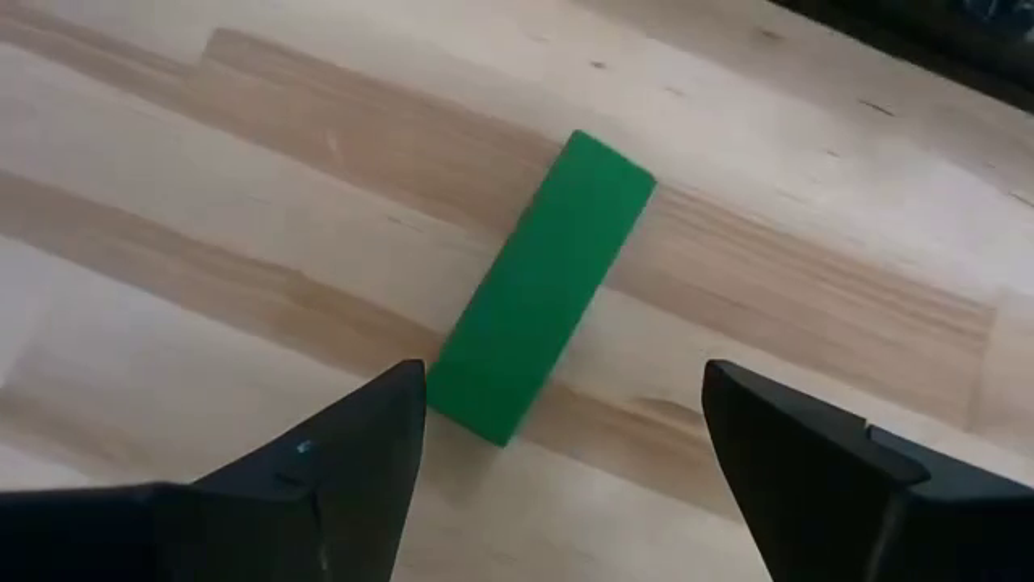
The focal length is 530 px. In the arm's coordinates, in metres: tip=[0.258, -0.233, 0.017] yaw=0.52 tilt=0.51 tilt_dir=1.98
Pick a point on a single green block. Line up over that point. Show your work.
Single green block: pixel (542, 312)
Going straight down, the gripper lands at: (559, 378)
Error right in the image ≈ -0.005 m
Error up in the image ≈ 0.017 m
Image right, in the arm's axes = (cos(yaw), sin(yaw)) = (cos(0.52), sin(0.52)) = (0.868, 0.497)
Image up, in the arm's axes = (-sin(yaw), cos(yaw)) = (-0.497, 0.868)
Move = error right × image right + error up × image up = -0.005 × (0.868, 0.497) + 0.017 × (-0.497, 0.868) = (-0.013, 0.012) m
Goal = tip + move = (0.258, -0.233) + (-0.013, 0.012) = (0.245, -0.221) m
Distance to move = √((-0.013)² + 0.012²) = 0.018 m
Lined up to begin with (within 0.02 m)? 0.018 < 0.02, so yes
